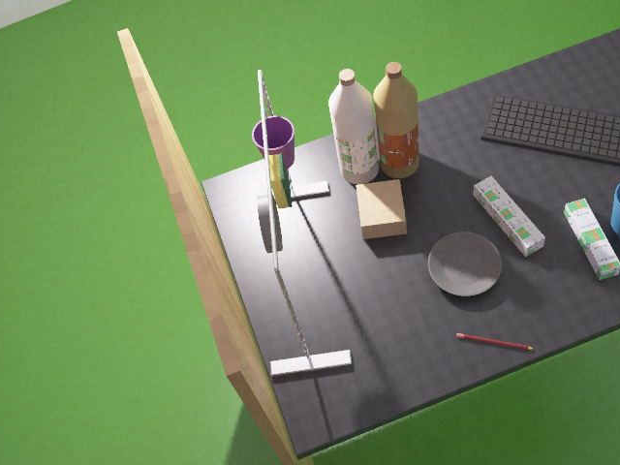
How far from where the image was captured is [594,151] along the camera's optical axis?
168.6 centimetres

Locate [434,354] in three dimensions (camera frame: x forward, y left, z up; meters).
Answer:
(1.518, -0.243, -0.238)

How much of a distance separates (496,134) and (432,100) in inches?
7.30

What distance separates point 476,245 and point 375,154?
294 millimetres

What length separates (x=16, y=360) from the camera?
2.672 metres

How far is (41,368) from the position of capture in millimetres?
2645

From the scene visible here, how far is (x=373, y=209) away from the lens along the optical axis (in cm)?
164.3

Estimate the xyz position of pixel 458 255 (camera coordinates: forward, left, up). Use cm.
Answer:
(161.6, -31.0, -4.7)

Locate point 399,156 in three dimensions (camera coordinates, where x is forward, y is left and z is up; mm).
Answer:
(1669, -192, 163)

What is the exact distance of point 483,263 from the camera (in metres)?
1.598

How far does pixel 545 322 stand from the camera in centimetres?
151.9

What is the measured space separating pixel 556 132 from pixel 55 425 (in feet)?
5.894

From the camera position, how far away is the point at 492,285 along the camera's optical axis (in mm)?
1550

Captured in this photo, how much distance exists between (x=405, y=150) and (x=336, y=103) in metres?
0.203

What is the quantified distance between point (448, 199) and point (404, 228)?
0.131m

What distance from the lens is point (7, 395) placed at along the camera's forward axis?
8.566 ft

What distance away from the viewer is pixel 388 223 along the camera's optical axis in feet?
5.321
